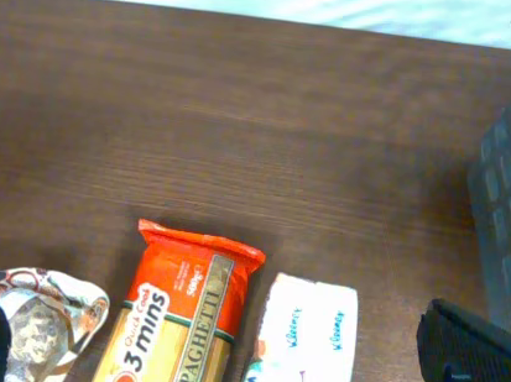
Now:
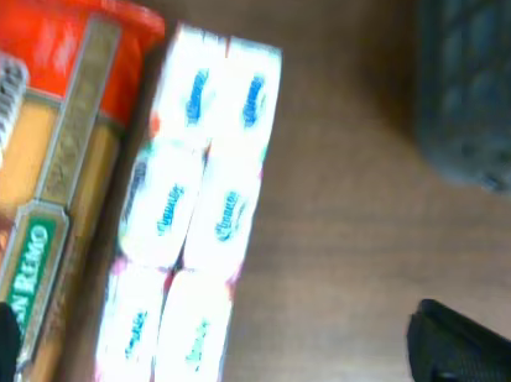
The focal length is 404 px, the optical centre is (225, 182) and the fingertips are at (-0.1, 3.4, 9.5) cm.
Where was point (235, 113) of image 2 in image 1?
[325, 340]
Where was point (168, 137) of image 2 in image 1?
[273, 361]
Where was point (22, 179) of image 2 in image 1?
out of view
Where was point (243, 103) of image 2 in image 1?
[330, 334]
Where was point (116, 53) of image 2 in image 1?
[230, 281]
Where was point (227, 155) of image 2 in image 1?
[319, 374]
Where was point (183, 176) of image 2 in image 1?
out of view
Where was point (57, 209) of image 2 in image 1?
out of view
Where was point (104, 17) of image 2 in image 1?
[222, 256]
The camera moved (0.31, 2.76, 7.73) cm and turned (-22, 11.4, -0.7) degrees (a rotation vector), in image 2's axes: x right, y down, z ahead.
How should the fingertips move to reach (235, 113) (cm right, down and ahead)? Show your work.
In image 1: (325, 340)
Lens distortion: small
With the camera's turn undone = (325, 340) rotated by (22, -11.4, 0.7) degrees = (237, 176)
Shift in y = 176 − 113 = 63 px
Pixels from centre = 176 − 182 = -6 px
Depth = (focal length × move down − pixels from centre × move ahead) ÷ shift = (404 × 2.76 − (-6) × 7.73) ÷ 63 = (1115.04 − (-46.38)) ÷ 63 = 1161.42 ÷ 63 = 18.4 cm
Right of the camera = (x − centre x) × depth ÷ focal length = (235 − 225) × 18.4 ÷ 404 = 0.5 cm
Down from the camera = (y − centre y) × depth ÷ focal length = (113 − 182) × 18.4 ÷ 404 = -3.1 cm
Offset = (right, down, depth) − fingertips = (0.5, -3.1, 18.4) − (-0.1, 3.4, 9.5) = (0.6, -6.5, 8.9) cm
If I closed now, would that point be between the fingertips? no
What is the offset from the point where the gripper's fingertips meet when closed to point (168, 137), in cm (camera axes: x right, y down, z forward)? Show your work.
In image 1: (273, 361)
Lens distortion: small
With the camera's turn undone = (273, 361) rotated by (22, -11.4, 0.7) degrees = (190, 195)
Shift in y = 195 − 137 = 58 px
Pixels from centre = 195 − 182 = 13 px
Depth = (focal length × move down − pixels from centre × move ahead) ÷ shift = (404 × 2.76 − 13 × 7.73) ÷ 58 = (1115.04 − 100.49) ÷ 58 = 1014.55 ÷ 58 = 17.5 cm
Right of the camera = (x − centre x) × depth ÷ focal length = (168 − 225) × 17.5 ÷ 404 = -2.5 cm
Down from the camera = (y − centre y) × depth ÷ focal length = (137 − 182) × 17.5 ÷ 404 = -1.9 cm
Offset = (right, down, depth) − fingertips = (-2.5, -1.9, 17.5) − (-0.1, 3.4, 9.5) = (-2.4, -5.3, 8.0) cm
If I closed now, would that point be between the fingertips? no
